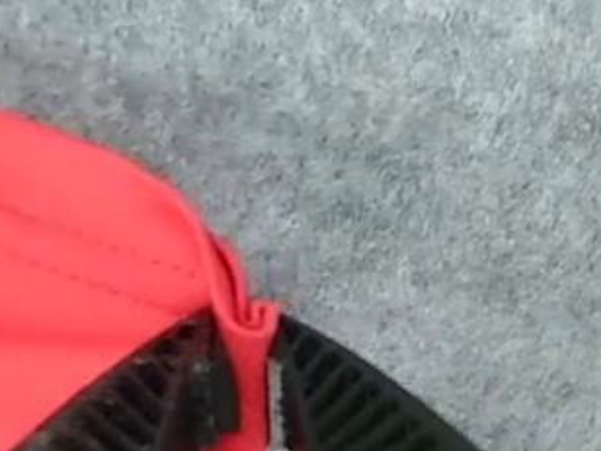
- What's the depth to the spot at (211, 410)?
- Its depth is about 4.9 inches.
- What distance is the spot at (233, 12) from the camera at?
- 5.7 inches from the camera.
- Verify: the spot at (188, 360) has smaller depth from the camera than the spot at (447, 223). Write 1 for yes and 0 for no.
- 1
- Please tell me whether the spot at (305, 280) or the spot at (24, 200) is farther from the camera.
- the spot at (305, 280)
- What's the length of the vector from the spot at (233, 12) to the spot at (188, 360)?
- Somewhere around 2.3 inches.
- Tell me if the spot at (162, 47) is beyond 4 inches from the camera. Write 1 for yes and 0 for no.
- 1
